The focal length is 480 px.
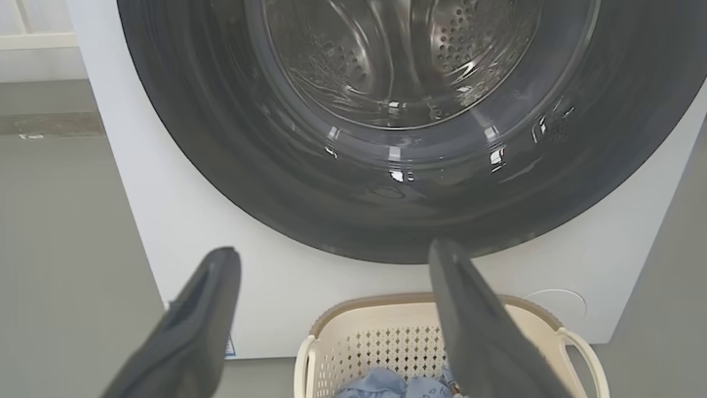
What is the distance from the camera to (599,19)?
15.21 inches

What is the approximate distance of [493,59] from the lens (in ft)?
1.520

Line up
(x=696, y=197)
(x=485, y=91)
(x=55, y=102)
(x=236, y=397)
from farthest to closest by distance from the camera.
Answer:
(x=55, y=102) > (x=696, y=197) > (x=236, y=397) > (x=485, y=91)

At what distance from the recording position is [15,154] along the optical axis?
3.667ft

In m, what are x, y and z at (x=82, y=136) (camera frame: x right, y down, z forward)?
(-0.678, -0.157, 1.183)

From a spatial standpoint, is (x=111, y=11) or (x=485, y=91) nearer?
(x=111, y=11)

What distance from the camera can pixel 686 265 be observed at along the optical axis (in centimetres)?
79.4

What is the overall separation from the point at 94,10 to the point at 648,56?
459 mm

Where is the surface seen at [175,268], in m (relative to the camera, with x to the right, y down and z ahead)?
(-0.206, 0.080, 0.558)

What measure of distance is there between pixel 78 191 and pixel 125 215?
158mm

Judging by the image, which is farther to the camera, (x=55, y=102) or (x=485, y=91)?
(x=55, y=102)

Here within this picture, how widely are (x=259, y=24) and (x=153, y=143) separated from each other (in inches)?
6.32

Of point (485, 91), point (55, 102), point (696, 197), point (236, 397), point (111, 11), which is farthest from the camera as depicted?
point (55, 102)

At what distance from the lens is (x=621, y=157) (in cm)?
43.1

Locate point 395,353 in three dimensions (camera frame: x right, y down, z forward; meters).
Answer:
(0.051, 0.191, 0.612)

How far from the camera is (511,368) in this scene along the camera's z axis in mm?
78

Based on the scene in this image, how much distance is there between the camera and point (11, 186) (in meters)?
1.011

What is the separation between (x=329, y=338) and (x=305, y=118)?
258mm

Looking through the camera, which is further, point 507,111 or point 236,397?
point 236,397

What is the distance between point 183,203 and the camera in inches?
19.86

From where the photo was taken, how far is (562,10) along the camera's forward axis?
1.357 ft

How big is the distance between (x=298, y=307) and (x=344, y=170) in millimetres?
214

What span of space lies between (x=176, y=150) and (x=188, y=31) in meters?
0.131
